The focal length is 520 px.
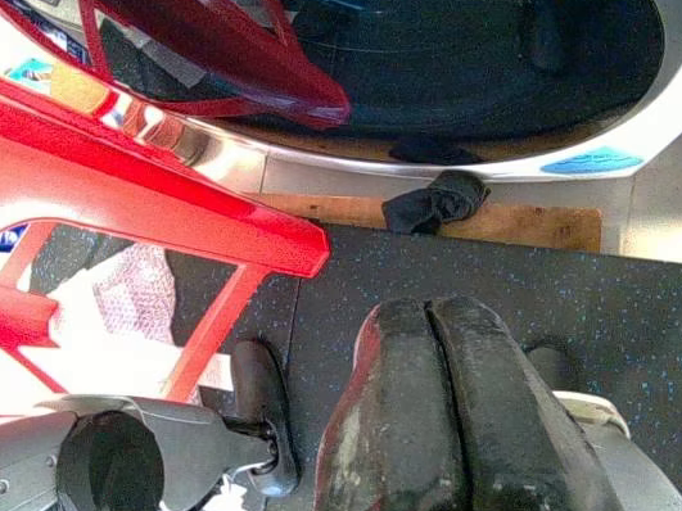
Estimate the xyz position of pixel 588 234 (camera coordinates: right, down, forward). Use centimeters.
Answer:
(30.9, -2.6, 64.3)

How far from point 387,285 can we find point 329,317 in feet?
0.286

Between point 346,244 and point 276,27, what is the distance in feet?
0.888

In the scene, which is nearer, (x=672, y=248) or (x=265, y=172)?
(x=672, y=248)

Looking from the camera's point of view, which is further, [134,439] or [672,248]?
[672,248]

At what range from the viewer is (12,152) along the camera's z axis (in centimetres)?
32.6

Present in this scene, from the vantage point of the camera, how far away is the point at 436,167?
1.995 feet

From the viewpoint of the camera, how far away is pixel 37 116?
0.347 m

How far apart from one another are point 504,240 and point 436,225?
89 mm

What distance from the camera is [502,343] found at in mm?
72

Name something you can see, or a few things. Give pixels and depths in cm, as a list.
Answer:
- small black garment [438, 199]: 65.4 cm
- red basket [121, 153]: 40.5 cm
- dark floor mat [596, 307]: 57.6 cm

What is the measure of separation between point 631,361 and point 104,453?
0.524 m

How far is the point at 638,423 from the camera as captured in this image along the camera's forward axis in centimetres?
55.5

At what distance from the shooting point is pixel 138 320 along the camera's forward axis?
0.792 m

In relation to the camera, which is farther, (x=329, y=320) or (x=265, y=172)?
(x=265, y=172)

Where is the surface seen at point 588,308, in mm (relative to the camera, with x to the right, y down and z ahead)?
(278, 60, 579)

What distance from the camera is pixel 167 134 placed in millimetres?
916

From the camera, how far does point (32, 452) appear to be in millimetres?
281
